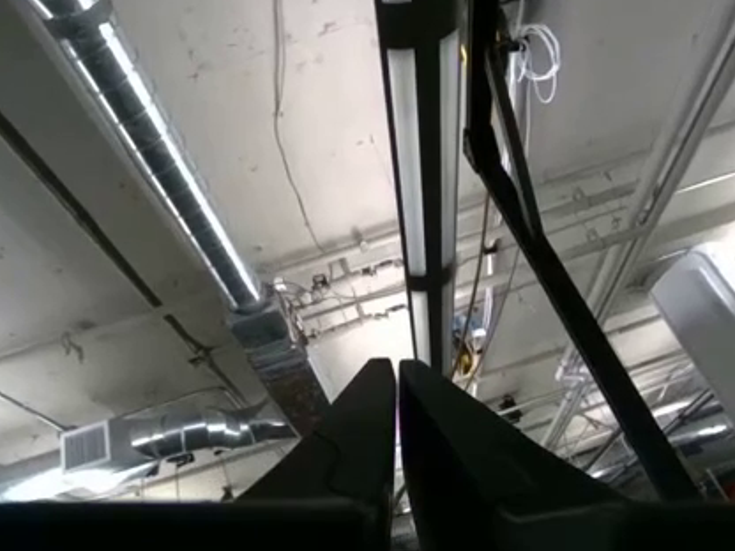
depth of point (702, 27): 256 centimeters.
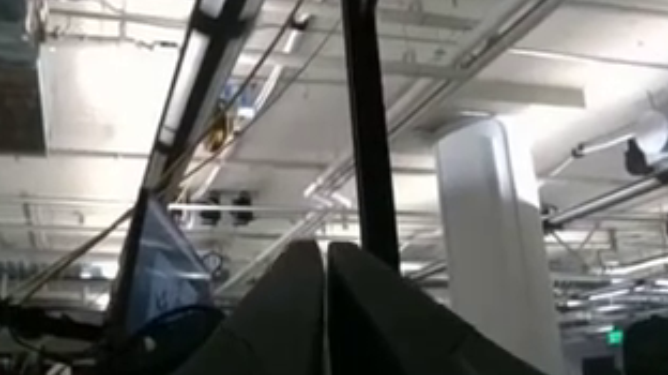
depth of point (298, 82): 372 centimeters.
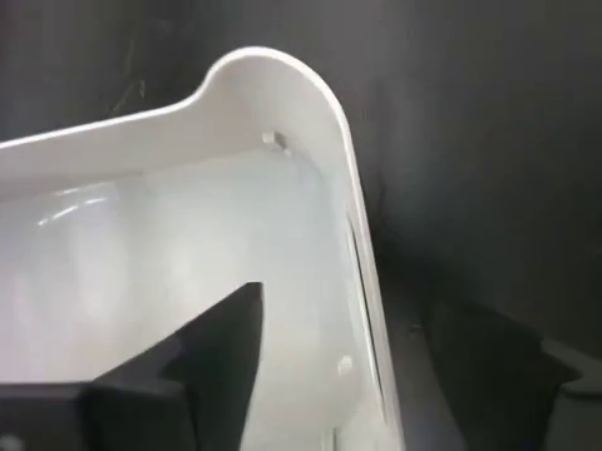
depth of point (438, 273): 14 centimeters.
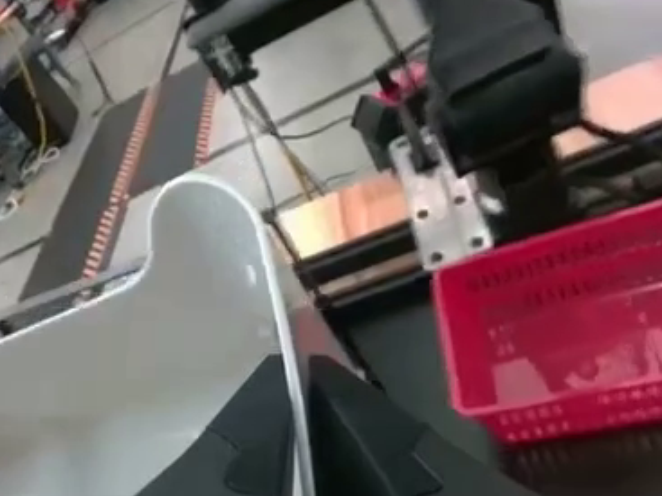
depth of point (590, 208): 39 centimeters.
